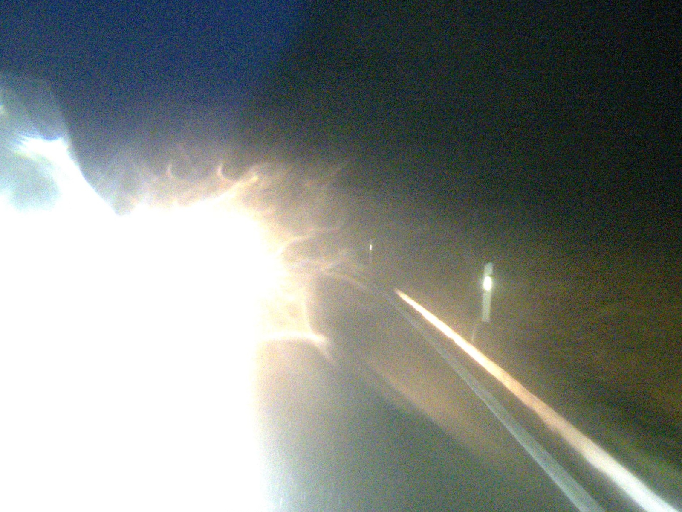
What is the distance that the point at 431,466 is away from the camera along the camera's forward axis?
968cm

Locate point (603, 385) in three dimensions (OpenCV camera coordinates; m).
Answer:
(2.54, 1.24, 14.14)

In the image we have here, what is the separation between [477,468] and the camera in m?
9.56

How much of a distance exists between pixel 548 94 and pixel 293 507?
3120 centimetres

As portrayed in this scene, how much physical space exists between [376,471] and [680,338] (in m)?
7.55

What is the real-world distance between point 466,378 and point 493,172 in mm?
31149

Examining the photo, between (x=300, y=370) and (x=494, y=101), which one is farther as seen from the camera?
(x=494, y=101)

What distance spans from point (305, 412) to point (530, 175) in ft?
85.0

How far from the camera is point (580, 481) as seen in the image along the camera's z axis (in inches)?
354

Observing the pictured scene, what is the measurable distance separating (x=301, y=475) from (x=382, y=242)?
49.6 meters

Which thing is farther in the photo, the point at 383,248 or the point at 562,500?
the point at 383,248

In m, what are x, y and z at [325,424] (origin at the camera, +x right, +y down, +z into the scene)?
(-0.13, 1.35, 11.78)

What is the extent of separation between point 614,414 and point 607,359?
5.25m

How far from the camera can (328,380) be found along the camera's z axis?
15171mm

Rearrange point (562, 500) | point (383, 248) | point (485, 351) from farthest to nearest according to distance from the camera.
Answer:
point (383, 248), point (485, 351), point (562, 500)

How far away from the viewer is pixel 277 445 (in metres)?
10.6

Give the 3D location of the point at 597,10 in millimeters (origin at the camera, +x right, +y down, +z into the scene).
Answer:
(6228, -5906, 35414)

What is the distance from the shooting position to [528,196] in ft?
134

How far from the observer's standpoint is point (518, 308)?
26223 millimetres

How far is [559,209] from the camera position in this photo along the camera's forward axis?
120 ft

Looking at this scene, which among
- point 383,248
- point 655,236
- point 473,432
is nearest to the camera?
point 473,432

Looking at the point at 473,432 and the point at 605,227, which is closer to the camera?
the point at 473,432

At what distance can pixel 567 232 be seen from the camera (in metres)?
33.3
